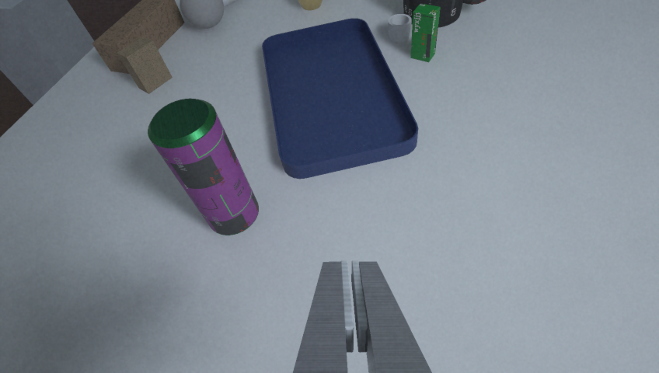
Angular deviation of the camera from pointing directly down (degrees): 38 degrees
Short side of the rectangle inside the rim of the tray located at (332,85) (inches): 5.9 in
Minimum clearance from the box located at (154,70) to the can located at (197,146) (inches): 9.4 in
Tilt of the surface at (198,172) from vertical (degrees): 0 degrees
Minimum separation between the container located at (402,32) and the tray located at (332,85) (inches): 1.0 in
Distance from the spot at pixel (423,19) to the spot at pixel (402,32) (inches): 2.5 in
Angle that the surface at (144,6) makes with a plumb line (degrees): 90 degrees
